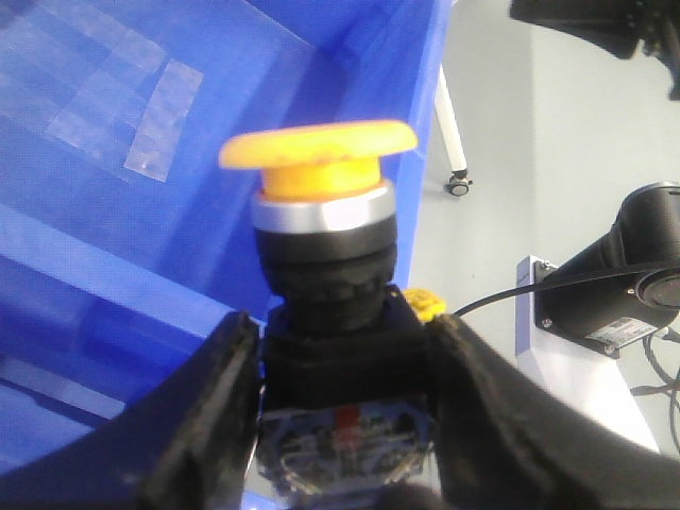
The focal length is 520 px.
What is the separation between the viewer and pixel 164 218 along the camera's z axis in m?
0.376

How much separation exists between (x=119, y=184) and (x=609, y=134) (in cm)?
217.9

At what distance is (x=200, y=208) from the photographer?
39.5cm

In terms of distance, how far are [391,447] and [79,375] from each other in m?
0.223

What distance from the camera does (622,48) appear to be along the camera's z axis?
0.289 metres

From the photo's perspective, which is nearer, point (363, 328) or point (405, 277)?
point (363, 328)

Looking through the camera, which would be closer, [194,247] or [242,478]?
[242,478]

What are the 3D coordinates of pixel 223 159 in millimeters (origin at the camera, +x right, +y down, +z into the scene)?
(-20, -12, 91)

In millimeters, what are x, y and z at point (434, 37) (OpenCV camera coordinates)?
(63, -130, 352)

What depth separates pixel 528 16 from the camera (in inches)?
11.83

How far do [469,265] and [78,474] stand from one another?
1.475m

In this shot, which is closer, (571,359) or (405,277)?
(405,277)

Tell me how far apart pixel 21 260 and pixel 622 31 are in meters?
0.301

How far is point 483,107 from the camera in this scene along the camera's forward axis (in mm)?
1898

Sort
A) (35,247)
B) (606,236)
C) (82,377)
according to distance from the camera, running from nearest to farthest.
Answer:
(35,247), (82,377), (606,236)

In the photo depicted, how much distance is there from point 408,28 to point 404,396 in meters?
0.376

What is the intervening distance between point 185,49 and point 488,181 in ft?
4.541

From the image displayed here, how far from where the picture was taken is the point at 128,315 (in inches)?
7.02

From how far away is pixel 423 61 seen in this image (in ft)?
1.106

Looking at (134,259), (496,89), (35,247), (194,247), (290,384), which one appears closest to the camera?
(290,384)

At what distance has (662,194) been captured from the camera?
17.07 inches

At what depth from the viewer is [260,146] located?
88 mm

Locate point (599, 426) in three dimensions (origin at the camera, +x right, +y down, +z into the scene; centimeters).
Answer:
(3.6, 2.7, 7.3)
